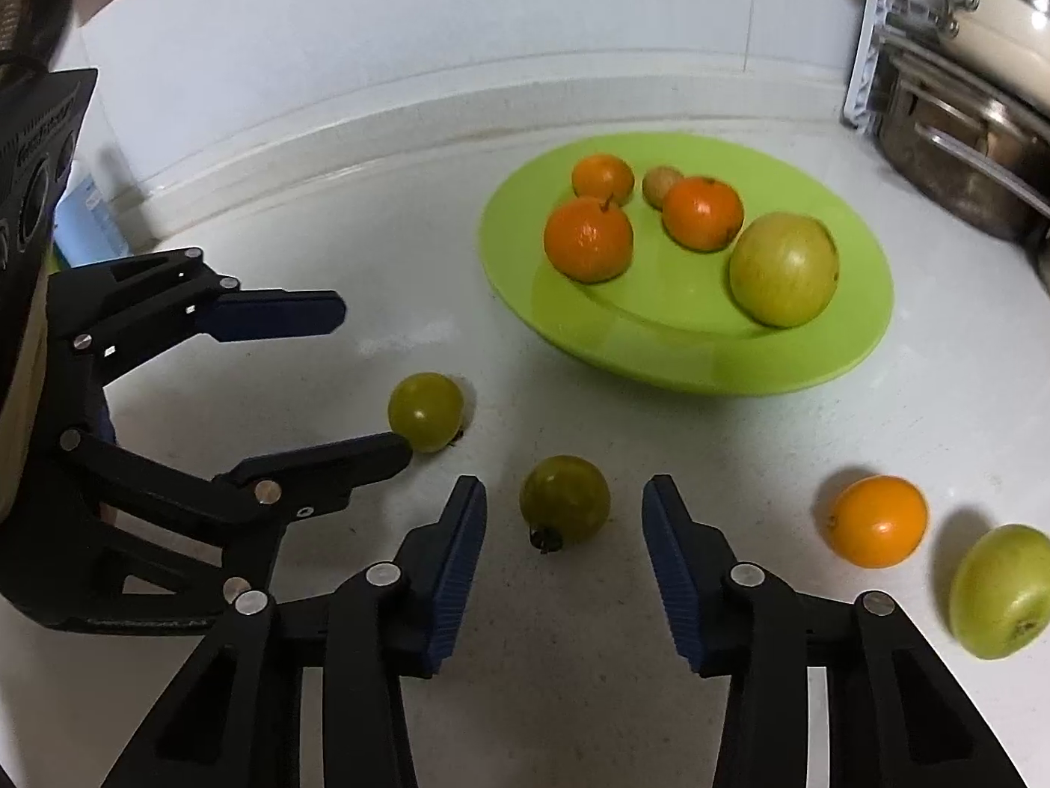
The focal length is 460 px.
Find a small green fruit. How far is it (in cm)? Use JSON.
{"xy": [565, 504], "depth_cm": 13.1}
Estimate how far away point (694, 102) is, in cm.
35.1
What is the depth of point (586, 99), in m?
0.336
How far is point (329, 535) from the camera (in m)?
0.145
